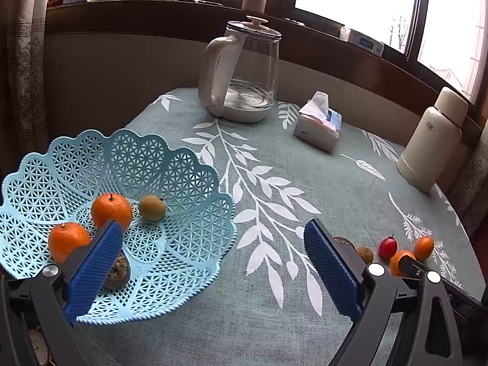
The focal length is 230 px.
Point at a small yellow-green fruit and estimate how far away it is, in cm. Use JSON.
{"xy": [152, 208], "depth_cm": 22.3}
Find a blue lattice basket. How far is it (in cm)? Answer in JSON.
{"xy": [175, 170], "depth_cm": 26.2}
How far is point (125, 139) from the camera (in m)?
0.263
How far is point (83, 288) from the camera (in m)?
0.067
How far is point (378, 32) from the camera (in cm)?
60.3
